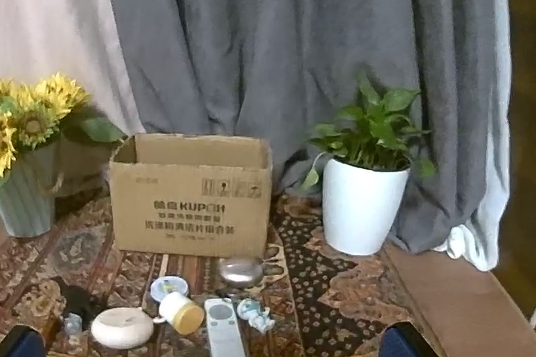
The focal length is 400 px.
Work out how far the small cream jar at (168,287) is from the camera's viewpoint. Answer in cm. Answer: 51.9cm
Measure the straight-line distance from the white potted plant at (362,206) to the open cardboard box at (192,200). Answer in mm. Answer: 252mm
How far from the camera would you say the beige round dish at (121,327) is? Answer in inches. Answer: 16.5in
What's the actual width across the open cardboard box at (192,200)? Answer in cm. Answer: 23.0cm
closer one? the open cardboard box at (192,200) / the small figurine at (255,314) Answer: the small figurine
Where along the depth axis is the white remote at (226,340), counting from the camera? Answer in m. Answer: 0.444m
